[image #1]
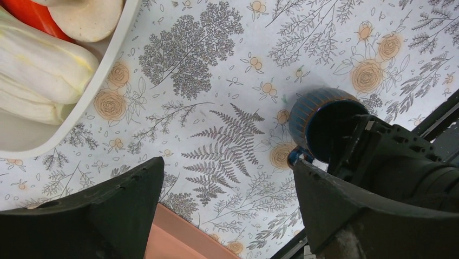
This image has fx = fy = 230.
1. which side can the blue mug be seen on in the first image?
right
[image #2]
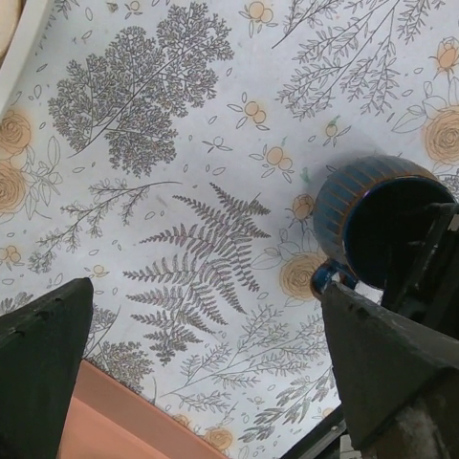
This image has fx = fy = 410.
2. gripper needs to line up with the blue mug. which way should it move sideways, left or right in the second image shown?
right
